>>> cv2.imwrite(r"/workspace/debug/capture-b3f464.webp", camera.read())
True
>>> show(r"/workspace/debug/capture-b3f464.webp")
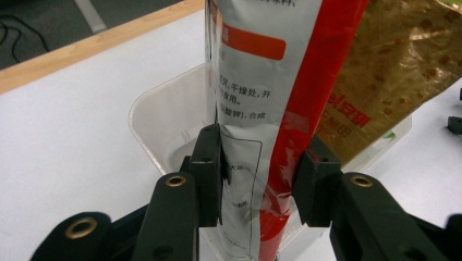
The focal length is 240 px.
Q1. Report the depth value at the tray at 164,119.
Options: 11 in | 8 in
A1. 8 in

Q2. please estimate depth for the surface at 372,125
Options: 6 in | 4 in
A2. 6 in

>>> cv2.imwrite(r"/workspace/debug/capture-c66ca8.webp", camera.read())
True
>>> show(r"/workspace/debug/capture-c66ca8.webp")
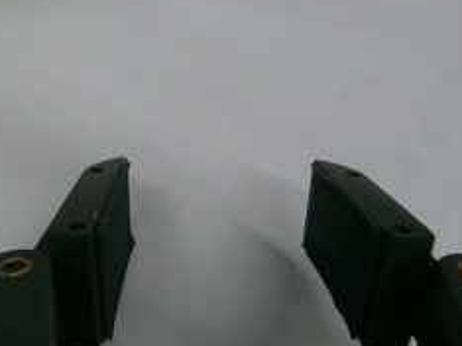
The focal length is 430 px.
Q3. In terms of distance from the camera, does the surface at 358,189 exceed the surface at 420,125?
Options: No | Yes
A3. No

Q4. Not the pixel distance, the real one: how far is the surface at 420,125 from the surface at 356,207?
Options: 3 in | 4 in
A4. 4 in

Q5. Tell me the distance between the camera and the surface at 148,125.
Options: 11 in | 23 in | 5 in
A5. 5 in

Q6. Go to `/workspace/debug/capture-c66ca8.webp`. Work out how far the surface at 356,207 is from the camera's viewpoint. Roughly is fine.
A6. 3 in.

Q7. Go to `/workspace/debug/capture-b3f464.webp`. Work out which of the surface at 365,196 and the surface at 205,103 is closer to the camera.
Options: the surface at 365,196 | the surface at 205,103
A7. the surface at 365,196

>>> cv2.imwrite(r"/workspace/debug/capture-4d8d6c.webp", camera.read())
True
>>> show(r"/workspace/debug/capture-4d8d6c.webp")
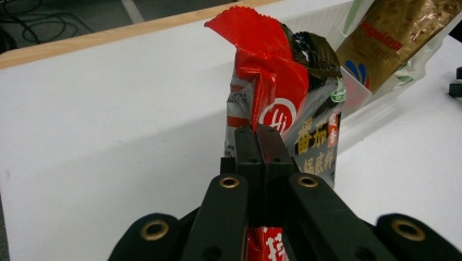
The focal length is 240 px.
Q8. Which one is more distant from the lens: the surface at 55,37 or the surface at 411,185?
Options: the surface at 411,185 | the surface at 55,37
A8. the surface at 55,37

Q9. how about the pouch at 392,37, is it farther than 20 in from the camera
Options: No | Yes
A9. No

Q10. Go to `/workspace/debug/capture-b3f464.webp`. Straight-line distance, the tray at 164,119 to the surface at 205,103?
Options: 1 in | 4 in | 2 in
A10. 2 in

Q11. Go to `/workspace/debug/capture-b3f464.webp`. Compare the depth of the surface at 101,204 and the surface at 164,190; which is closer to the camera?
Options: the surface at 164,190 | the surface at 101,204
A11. the surface at 164,190

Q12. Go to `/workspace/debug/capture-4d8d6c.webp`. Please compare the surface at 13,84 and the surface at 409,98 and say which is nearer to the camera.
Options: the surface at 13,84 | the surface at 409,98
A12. the surface at 13,84

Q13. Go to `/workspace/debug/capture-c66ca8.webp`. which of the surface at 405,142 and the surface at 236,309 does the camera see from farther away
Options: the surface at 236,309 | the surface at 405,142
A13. the surface at 405,142

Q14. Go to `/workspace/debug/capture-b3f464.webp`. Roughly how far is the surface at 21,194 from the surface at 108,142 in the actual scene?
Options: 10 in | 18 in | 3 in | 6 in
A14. 3 in

